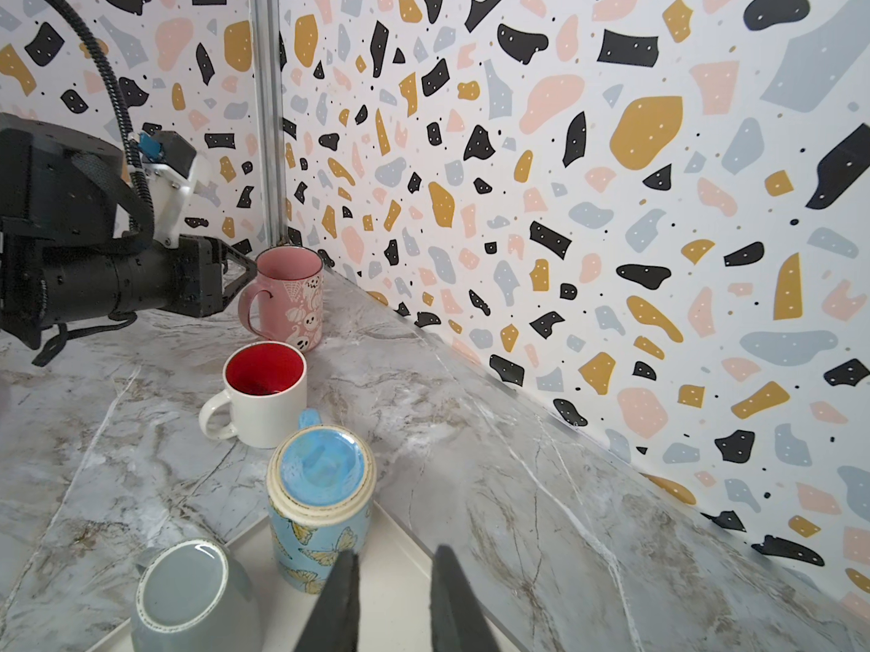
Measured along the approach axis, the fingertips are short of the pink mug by 0.414 metres.
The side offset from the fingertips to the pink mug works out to 0.142 metres left.
